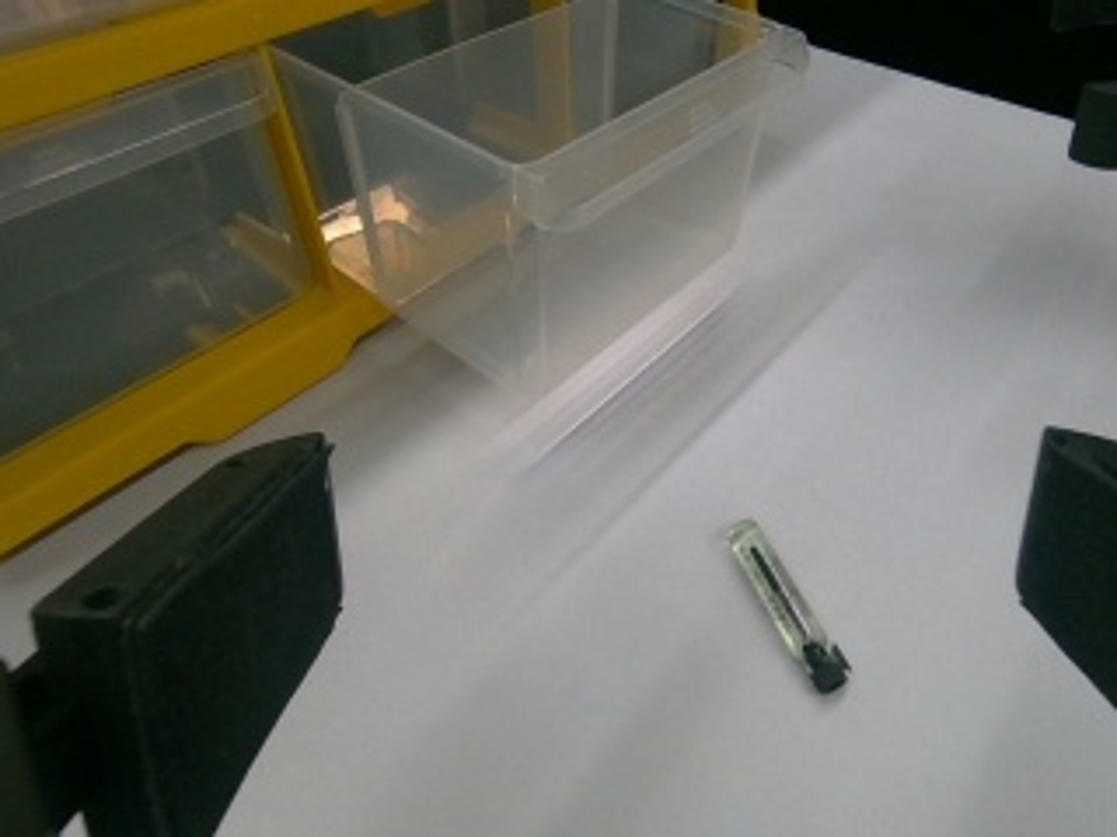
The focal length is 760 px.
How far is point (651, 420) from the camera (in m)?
0.256
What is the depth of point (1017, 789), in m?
0.176
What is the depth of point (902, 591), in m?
0.212
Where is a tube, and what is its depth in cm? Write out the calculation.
Position in the image: (783, 605)
Endpoints: (734, 527), (838, 688)
Span in the image = √((838 − 734)² + (688 − 527)²) = 192 px
True span ≈ 5.1 cm
Depth = focal length × true span ÷ span in the image = 760 × 5.1 ÷ 192 = 20.2 cm
